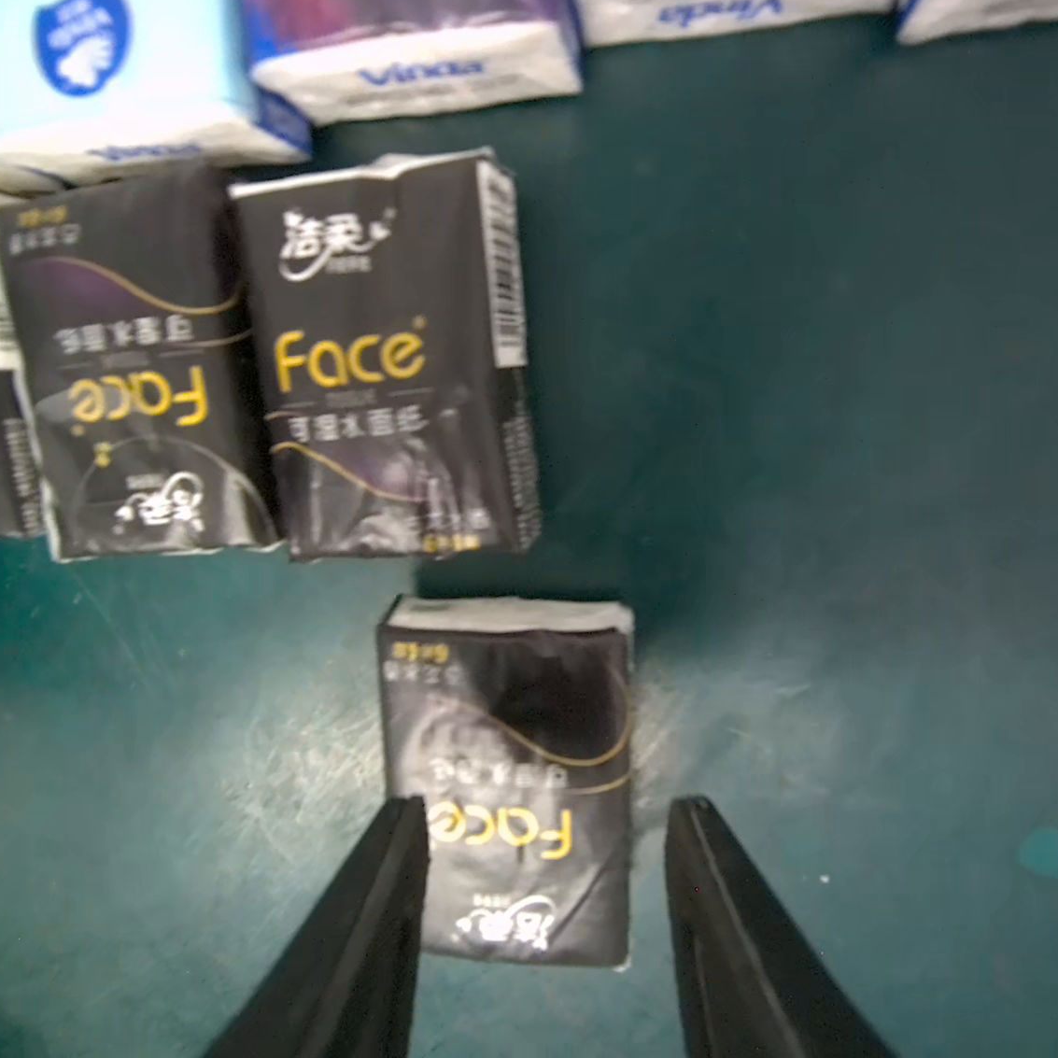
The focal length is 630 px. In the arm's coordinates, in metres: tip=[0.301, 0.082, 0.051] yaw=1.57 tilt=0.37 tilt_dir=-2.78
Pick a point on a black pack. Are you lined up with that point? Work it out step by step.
Black pack: pixel (384, 246)
Where the gripper would land: (537, 779)
Offset right in the picture ~ -0.026 m
Offset up in the picture ~ 0.086 m
Picture right, in the arm's axes = (cos(yaw), sin(yaw)) = (cos(1.57), sin(1.57)) = (0.001, 1.000)
Picture up, in the arm's axes = (-sin(yaw), cos(yaw)) = (-1.000, 0.001)
Move = offset right * picture right + offset up * picture up = -0.026 * (0.001, 1.000) + 0.086 * (-1.000, 0.001) = (-0.086, -0.026) m
Target = tip + move = (0.301, 0.082) + (-0.086, -0.026) = (0.215, 0.056) m
Distance to move = sqrt((-0.086)**2 + (-0.026)**2) = 0.090 m
Lined up (within 0.02 m)? 0.090 >= 0.02, so no
